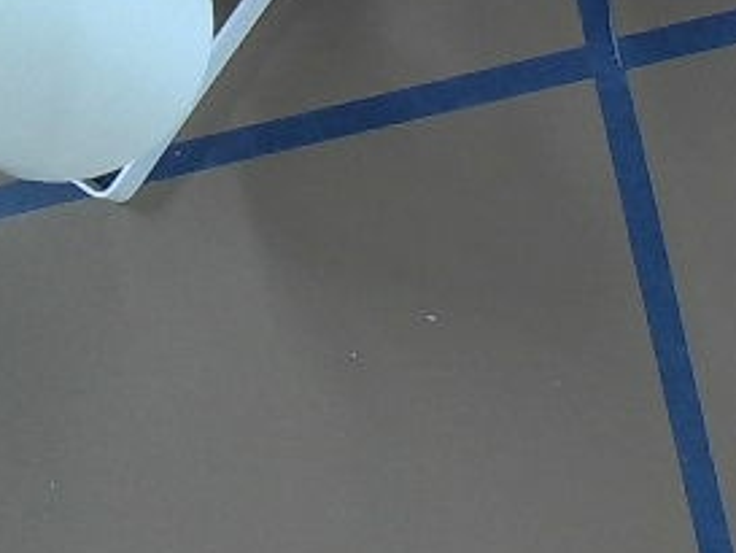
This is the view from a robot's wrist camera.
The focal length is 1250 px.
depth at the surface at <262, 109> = 39 cm.
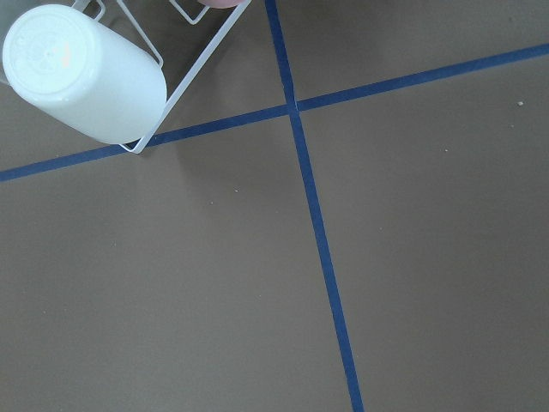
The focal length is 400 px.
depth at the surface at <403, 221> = 36 cm.
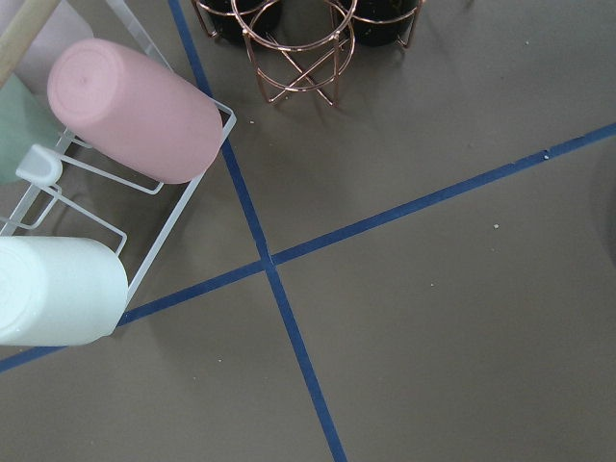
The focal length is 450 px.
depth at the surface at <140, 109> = 27 cm.
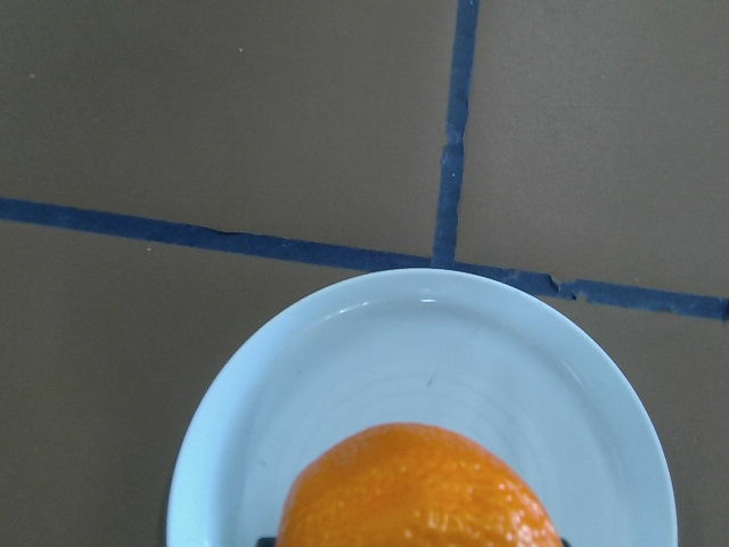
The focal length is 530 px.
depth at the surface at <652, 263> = 23 cm.
